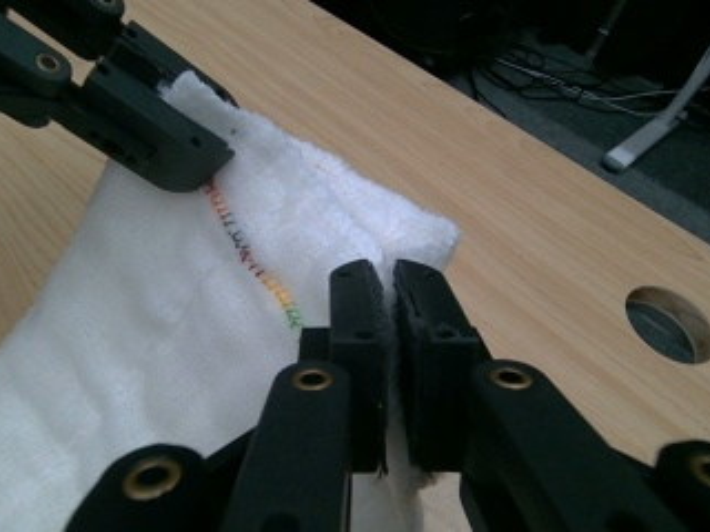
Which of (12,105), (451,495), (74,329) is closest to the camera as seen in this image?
(12,105)

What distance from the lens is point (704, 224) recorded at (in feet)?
4.589

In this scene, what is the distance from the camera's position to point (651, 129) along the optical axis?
5.244 ft

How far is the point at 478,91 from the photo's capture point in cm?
165.8

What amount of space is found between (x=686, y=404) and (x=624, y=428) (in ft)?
0.132

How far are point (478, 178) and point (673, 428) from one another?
0.175 metres

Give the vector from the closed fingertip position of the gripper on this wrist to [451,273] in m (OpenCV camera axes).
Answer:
(0.046, -0.002, 0.152)

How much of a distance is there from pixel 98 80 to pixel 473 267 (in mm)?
207

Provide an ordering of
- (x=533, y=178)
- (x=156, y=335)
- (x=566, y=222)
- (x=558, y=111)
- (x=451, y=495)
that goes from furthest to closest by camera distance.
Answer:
(x=558, y=111)
(x=533, y=178)
(x=566, y=222)
(x=451, y=495)
(x=156, y=335)

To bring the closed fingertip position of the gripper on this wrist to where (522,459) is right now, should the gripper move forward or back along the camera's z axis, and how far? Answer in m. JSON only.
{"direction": "back", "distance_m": 0.058}

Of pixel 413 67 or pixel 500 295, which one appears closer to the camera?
pixel 500 295

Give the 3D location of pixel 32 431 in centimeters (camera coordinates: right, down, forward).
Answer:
(-11.3, 5.8, 16.5)

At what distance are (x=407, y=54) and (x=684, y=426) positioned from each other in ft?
4.947

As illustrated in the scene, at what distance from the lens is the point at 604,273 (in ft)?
0.929

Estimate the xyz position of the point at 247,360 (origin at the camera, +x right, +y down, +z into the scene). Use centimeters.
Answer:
(-2.5, 2.2, 11.3)

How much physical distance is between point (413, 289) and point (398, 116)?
282 millimetres

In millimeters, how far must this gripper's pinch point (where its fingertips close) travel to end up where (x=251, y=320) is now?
31

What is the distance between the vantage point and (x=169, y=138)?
12.3 cm

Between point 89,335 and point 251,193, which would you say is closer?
point 251,193

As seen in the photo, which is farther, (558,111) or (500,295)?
(558,111)

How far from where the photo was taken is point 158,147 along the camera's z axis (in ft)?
0.411

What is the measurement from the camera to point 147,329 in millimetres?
142

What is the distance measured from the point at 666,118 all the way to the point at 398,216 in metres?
1.871

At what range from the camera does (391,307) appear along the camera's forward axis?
3.75 inches

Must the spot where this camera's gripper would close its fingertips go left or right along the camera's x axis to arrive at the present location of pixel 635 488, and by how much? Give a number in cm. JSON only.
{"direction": "right", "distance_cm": 2.3}

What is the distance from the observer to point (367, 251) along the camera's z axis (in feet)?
0.335

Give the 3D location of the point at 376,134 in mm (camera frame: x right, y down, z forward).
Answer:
(14, -90, 330)
